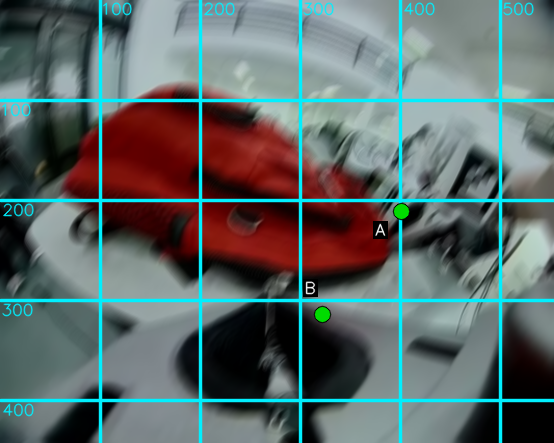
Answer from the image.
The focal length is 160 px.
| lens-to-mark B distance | 8.0 centimetres. |
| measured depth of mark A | 21.5 centimetres. |
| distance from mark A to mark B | 22.8 centimetres. |
